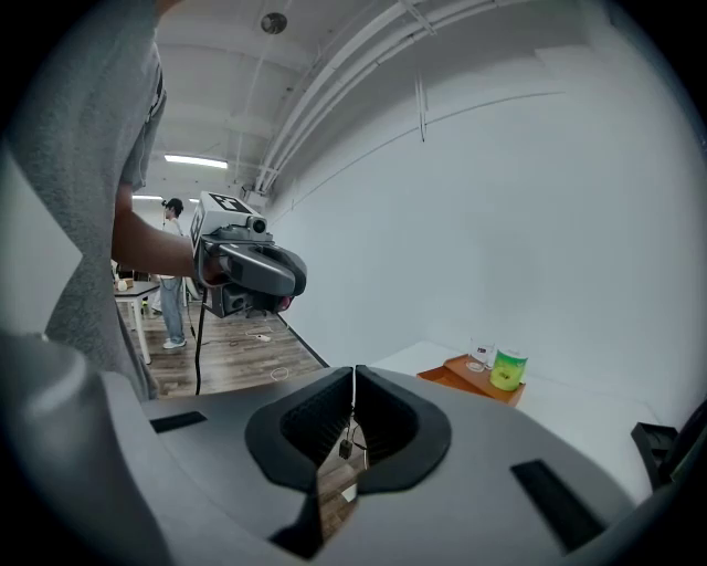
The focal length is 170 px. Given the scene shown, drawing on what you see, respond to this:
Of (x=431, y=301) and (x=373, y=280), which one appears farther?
(x=373, y=280)

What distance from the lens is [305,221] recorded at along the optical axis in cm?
225.4

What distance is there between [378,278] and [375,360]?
62.3cm

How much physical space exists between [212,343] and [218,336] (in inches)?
9.32

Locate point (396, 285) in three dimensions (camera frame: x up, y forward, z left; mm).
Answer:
(-11, 1061, -275)

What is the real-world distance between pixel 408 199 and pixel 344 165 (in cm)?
104.0

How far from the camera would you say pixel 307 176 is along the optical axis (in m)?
2.338

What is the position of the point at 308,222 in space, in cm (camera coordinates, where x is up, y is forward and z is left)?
(84.0, 216.5, 61.3)

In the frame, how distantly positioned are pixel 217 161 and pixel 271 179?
3.584 feet

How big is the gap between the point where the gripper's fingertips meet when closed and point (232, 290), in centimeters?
17.3

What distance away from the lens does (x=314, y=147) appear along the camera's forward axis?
7.415 feet

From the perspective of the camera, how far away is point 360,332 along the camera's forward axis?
132.0 centimetres

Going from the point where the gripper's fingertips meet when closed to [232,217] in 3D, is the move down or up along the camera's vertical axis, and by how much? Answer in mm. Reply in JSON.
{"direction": "up", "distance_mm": 135}

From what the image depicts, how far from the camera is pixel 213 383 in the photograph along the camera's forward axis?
115.1 cm

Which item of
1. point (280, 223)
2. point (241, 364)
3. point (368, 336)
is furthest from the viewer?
point (280, 223)

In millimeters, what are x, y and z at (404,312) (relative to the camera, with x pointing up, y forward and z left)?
(-176, 1005, -320)

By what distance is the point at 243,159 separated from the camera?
2.774m

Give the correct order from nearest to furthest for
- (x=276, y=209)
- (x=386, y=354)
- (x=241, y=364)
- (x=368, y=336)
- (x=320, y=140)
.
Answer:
(x=386, y=354), (x=368, y=336), (x=241, y=364), (x=320, y=140), (x=276, y=209)

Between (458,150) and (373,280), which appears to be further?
(373,280)

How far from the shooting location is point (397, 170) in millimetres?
1042

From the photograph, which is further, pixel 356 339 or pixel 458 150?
pixel 356 339

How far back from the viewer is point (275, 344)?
84.57 inches

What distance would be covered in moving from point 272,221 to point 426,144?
4.123 meters

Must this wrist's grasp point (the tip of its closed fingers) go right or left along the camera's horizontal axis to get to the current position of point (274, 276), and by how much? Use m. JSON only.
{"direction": "left", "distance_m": 0.064}

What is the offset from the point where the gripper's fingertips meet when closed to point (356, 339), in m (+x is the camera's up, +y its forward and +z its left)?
(-0.419, 1.259, -0.030)

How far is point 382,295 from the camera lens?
1.151m

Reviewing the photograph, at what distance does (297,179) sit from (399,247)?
2.699m
